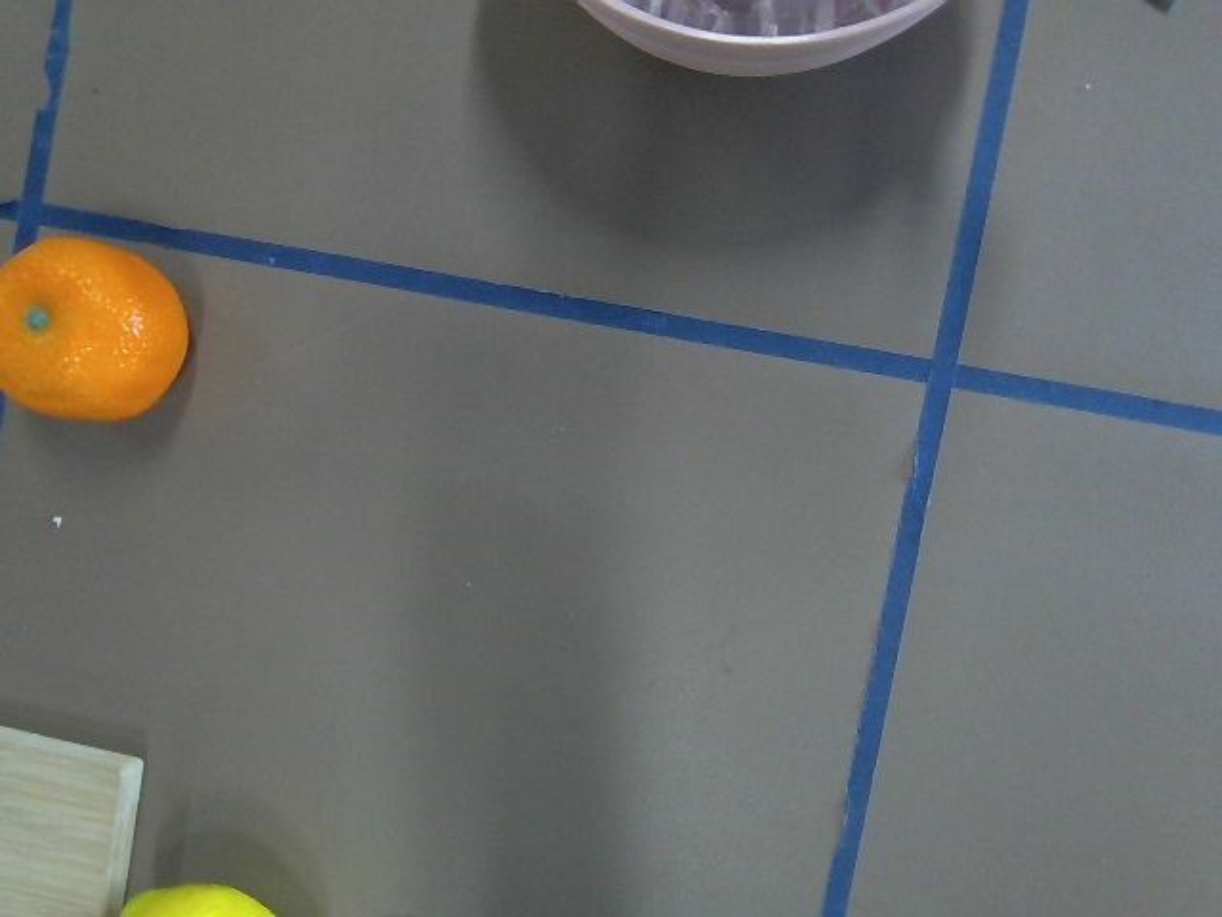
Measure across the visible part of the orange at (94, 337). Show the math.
True size ≈ 7.1 cm
Opposite edges: (94, 241), (94, 419)
Apparent size = 419 − 241 = 178 px
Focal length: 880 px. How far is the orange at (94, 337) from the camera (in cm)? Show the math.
Distance from the camera = focal length × true size ÷ apparent size = 880 × 7.1 ÷ 178 = 35.1 cm
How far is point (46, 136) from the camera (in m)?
0.387
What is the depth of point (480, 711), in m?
0.380
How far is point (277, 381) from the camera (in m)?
0.382
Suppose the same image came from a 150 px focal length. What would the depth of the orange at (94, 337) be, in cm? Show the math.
Distance from the camera = focal length × true size ÷ apparent size = 150 × 7.1 ÷ 178 = 6.0 cm
